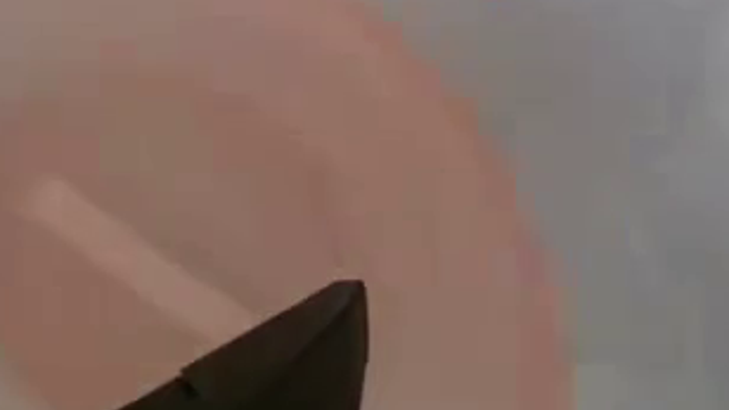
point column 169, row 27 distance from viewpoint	18 cm
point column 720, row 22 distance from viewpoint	16 cm
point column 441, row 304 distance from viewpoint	19 cm
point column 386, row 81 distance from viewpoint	18 cm
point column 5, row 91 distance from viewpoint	19 cm
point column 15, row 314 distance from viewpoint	20 cm
